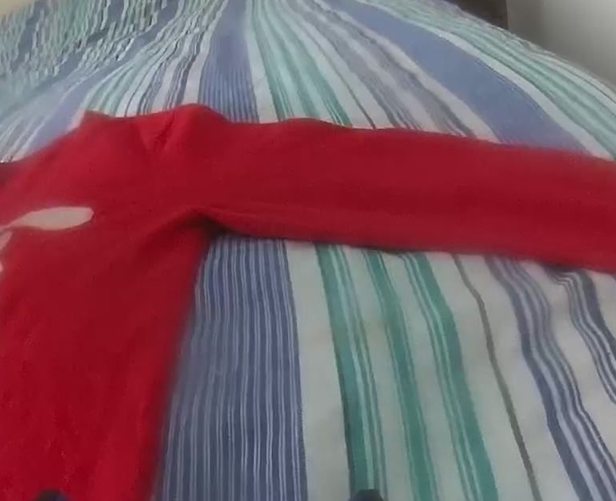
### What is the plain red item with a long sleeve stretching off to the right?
It is a long-sleeved top that looks like a sweater.

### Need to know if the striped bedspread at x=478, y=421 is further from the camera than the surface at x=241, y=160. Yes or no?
No

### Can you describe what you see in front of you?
A red long-sleeved top with a pale motif on its front is spread out on a bed covered in blue, green and white stripes.

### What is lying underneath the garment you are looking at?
A striped bedspread is under the garment.

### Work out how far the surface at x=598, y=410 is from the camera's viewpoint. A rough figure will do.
Roughly 15 centimetres

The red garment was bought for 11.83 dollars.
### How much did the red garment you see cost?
11.83 dollars

